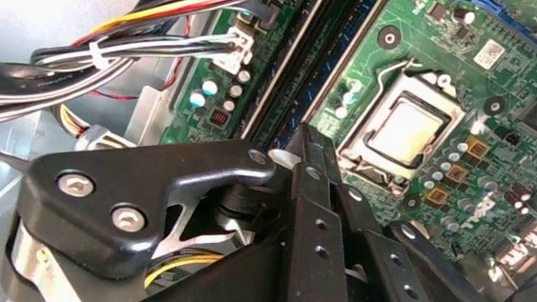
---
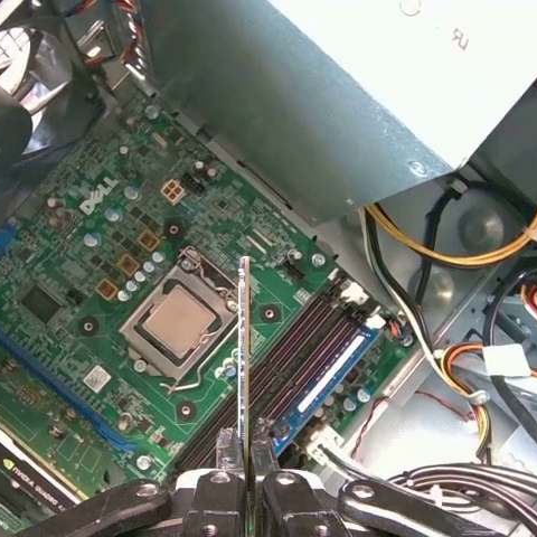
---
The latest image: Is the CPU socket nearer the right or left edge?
left
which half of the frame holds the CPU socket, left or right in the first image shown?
right
